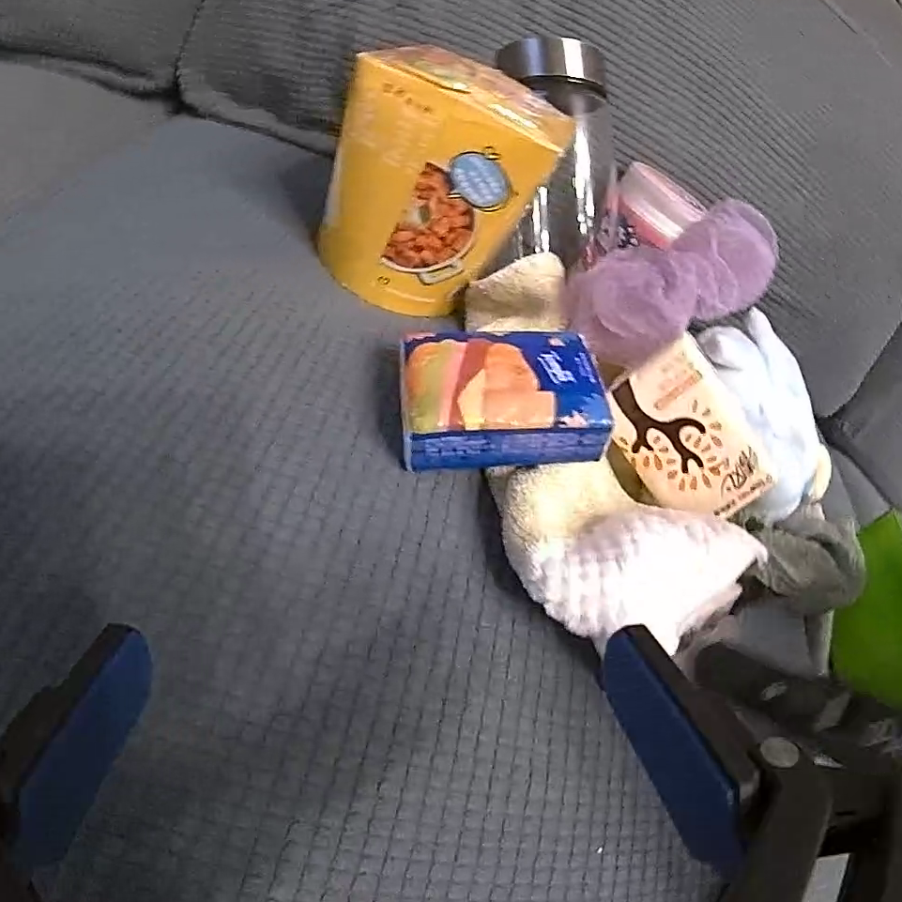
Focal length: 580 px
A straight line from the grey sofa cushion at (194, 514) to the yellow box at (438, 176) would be 16.0 cm long.
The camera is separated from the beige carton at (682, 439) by 20.7 cm.
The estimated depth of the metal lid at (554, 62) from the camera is 24.8 cm.
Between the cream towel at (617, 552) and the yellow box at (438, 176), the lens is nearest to the cream towel.
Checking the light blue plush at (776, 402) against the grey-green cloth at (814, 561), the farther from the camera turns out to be the light blue plush.
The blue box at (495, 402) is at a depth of 19.1 cm.
